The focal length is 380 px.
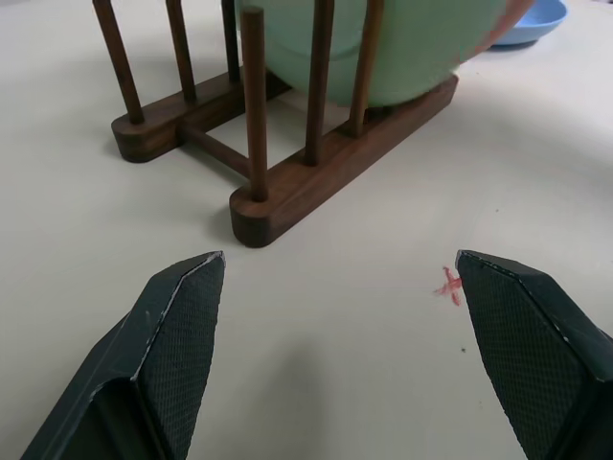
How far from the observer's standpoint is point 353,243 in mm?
181

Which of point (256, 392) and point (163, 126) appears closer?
point (256, 392)

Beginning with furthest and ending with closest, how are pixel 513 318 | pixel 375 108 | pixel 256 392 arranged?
pixel 375 108 → pixel 256 392 → pixel 513 318

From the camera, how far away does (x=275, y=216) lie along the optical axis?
0.559 feet

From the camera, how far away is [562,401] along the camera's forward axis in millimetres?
63

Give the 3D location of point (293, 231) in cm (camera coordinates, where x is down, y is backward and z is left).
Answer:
(0.0, -18.5, 0.6)

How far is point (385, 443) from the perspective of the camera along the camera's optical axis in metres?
0.120

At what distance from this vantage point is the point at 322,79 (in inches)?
6.37

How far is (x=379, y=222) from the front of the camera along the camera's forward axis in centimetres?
19.3

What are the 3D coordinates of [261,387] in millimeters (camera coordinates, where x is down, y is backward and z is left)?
(53, -129, 16)

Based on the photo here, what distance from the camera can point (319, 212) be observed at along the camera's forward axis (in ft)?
0.642

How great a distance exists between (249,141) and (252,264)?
53 millimetres

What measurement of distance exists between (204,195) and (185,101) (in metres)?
0.072

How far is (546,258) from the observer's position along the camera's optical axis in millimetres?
180

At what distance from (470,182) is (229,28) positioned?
172mm

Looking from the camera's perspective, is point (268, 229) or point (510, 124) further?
point (510, 124)

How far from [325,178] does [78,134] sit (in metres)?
0.155

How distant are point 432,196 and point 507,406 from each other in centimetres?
14.3

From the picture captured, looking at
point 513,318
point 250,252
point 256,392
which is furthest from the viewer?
point 250,252

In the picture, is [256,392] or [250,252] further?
[250,252]

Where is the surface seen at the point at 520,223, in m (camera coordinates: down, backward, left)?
(-0.005, -0.196, -0.111)

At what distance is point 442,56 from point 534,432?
0.542 ft

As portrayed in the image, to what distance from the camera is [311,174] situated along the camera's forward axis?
18.7cm
